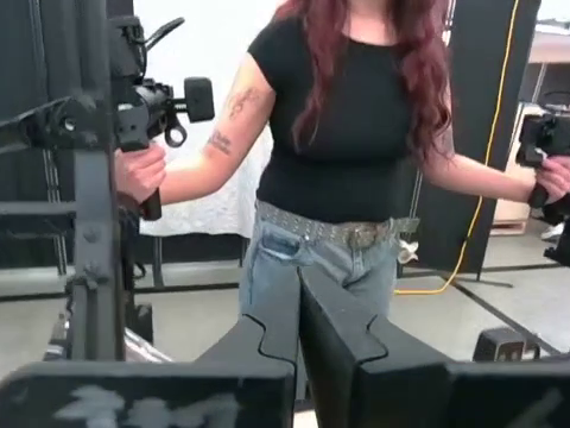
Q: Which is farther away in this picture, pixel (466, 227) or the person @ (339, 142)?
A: pixel (466, 227)
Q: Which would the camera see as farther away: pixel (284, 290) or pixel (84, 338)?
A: pixel (84, 338)
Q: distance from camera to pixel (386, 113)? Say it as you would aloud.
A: seventy-two centimetres
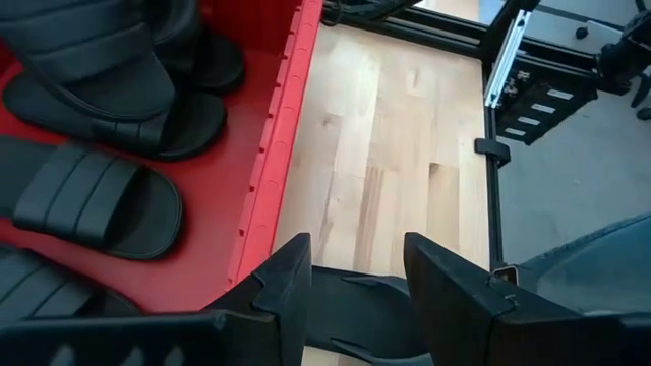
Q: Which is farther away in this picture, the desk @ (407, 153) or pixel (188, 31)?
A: the desk @ (407, 153)
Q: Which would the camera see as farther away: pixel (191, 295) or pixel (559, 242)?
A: pixel (559, 242)
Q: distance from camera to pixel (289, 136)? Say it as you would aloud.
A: twenty-four centimetres
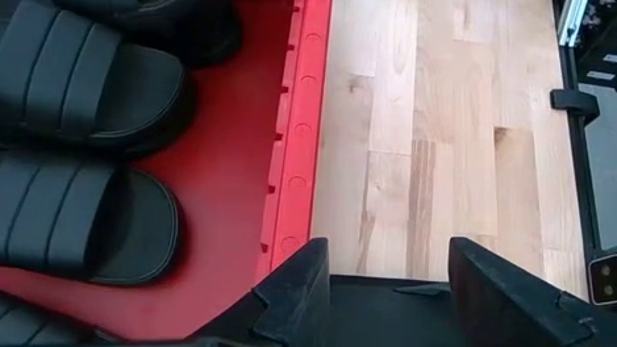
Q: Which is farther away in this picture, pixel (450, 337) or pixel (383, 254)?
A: pixel (383, 254)
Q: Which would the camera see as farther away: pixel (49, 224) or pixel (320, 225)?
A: pixel (320, 225)
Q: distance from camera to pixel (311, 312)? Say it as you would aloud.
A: eight centimetres
